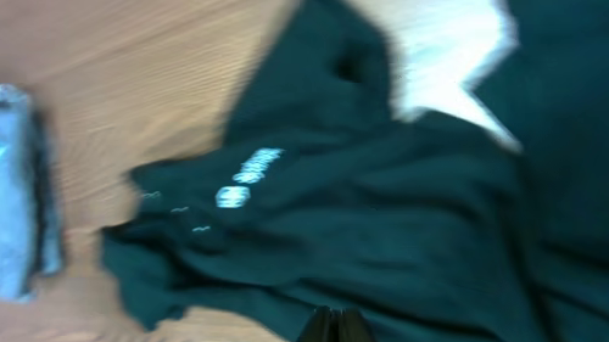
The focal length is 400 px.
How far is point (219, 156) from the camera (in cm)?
42.5
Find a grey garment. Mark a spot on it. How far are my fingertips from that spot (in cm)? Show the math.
Where the fingertips would meet: pixel (334, 328), depth ≈ 9.5 cm
Grey garment: pixel (20, 219), depth ≈ 52.2 cm
Forward = object depth - fingertip depth = 52.2 - 9.5 = 42.7 cm
Right of the fingertips ≈ -42.1 cm
Down from the fingertips ≈ 1.4 cm
Total distance = √(forward² + right² + down²) = √(42.7² + (-42.1)² + 1.4²) = 60.0 cm
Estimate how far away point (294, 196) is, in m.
0.403
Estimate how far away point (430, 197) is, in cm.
35.0
